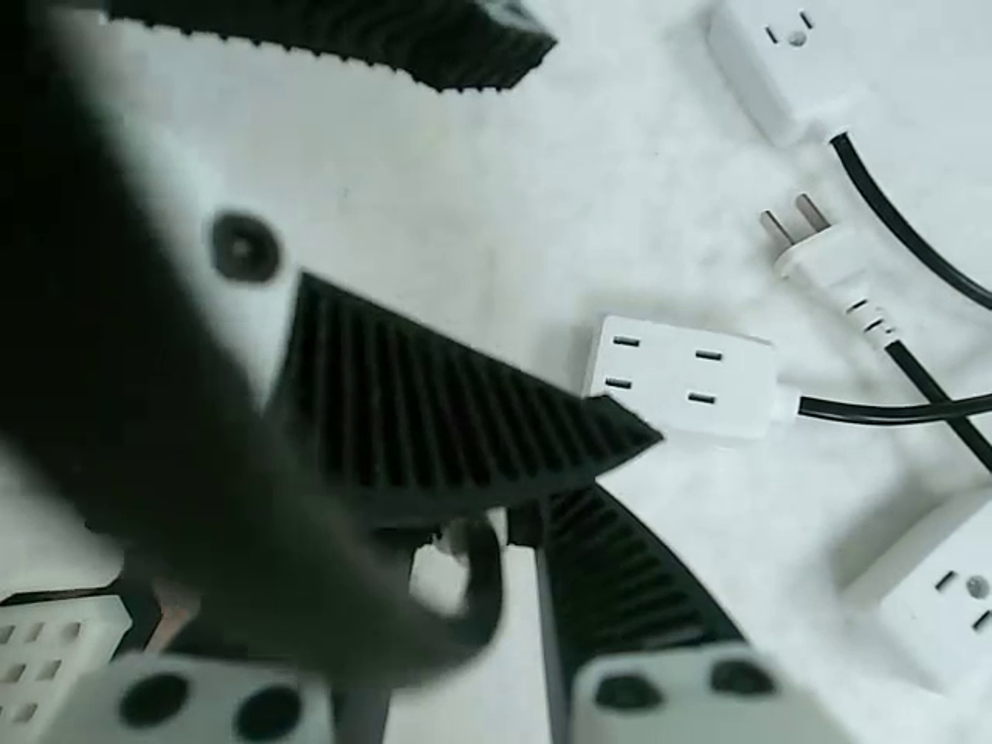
<question>If I add a logo on one half, which half makes it overlap the loose two-prong plug near <816, 250>, right or left?</question>
<answer>right</answer>
<question>Cropping slivers off the image's upper edge, which object is lost sooner, the outlet socket near <682, 382> or the loose two-prong plug near <816, 250>?</question>
<answer>the loose two-prong plug</answer>
